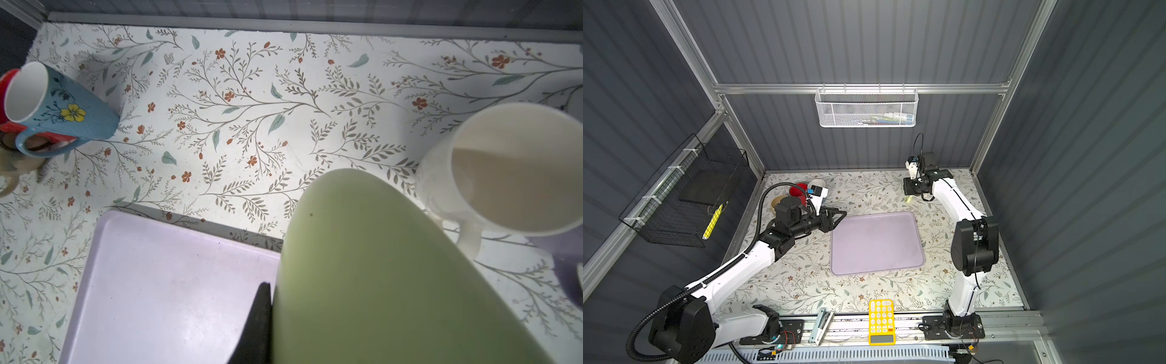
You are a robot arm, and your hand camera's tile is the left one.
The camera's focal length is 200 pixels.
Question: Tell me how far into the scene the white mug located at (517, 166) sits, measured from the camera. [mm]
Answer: 176 millimetres

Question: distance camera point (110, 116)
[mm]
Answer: 347 millimetres

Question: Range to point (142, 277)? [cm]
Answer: 29.7 centimetres

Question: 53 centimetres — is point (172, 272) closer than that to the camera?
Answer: yes

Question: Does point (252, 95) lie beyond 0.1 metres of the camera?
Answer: yes

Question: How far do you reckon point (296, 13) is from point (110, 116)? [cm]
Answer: 34.7 centimetres

